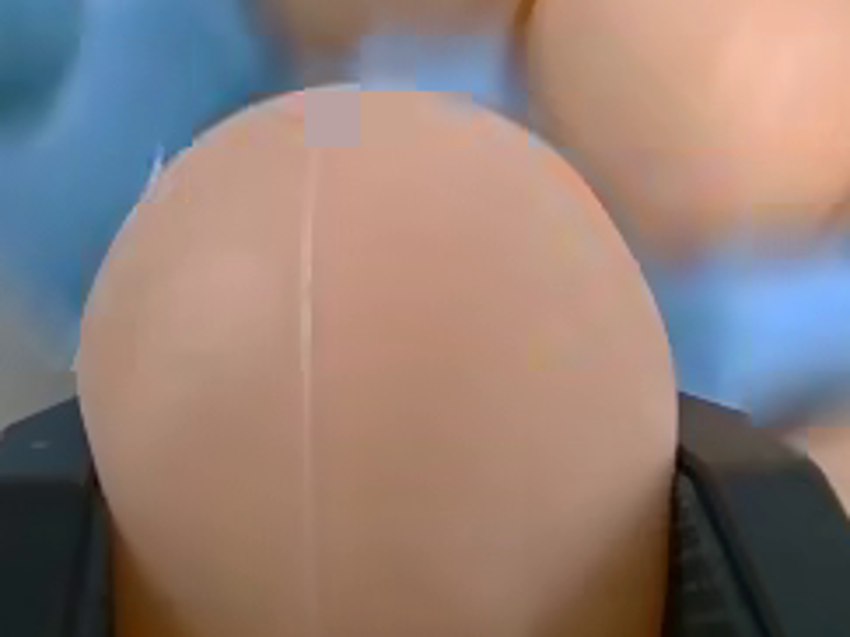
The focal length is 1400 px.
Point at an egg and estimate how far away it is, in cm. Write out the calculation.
Location: (379, 474)
Edge pixels: (106, 495), (666, 495)
Apparent span = 666 - 106 = 560 px
True span ≈ 3.0 cm
Depth = focal length × true span / apparent span = 1400 × 3.0 / 560 = 7.5 cm
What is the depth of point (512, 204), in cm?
7.7
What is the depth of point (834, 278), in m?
0.140
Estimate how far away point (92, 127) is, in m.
0.181
